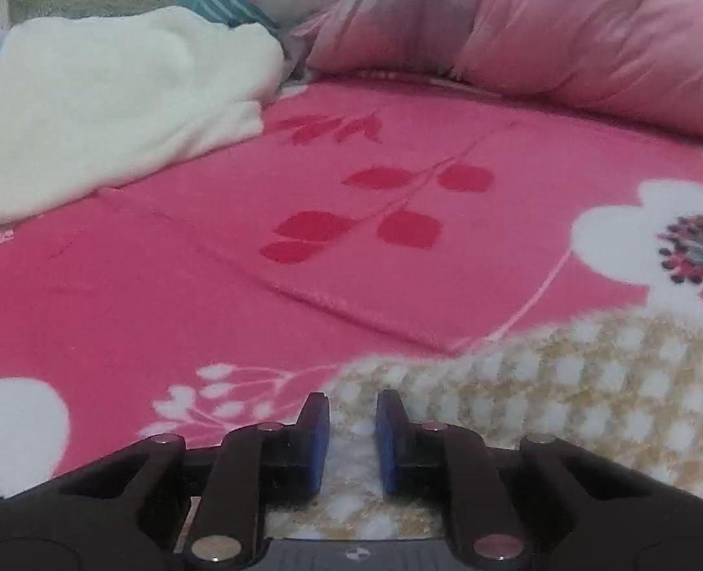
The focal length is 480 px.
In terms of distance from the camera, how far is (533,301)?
26.8 centimetres

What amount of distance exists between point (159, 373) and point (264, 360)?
0.057m

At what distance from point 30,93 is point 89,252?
10.20 inches

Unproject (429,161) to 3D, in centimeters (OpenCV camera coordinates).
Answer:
(6.7, -10.7, 40.5)

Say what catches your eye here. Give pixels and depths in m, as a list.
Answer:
- rolled quilt (589, 13): 0.378 m

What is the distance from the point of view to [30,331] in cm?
26.0

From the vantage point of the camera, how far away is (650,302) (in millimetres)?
257

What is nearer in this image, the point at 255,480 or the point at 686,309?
the point at 255,480

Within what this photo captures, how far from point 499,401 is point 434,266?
0.609 feet

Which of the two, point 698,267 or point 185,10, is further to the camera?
point 185,10

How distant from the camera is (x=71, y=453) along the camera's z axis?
19.4cm

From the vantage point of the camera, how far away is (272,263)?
30.4 centimetres

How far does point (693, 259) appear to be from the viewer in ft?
0.922

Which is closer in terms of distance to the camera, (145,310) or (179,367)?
(179,367)

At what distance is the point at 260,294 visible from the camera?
0.920ft

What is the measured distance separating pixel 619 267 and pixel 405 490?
0.263 m

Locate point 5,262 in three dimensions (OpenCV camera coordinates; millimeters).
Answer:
(-283, -20, 321)

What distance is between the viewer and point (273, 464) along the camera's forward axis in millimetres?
87
